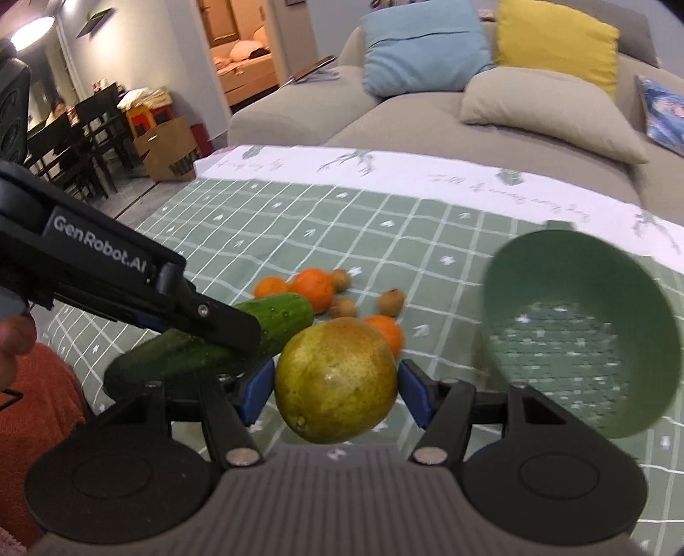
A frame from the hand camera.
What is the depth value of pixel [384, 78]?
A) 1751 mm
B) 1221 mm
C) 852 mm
C)
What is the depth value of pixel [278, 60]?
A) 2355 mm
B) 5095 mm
A)
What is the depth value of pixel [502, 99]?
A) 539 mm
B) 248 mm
A)
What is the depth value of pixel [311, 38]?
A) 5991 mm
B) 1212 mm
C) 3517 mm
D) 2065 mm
D)
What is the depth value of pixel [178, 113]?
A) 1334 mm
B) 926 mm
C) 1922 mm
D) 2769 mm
C)
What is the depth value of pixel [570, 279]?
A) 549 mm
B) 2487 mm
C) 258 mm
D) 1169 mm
C)
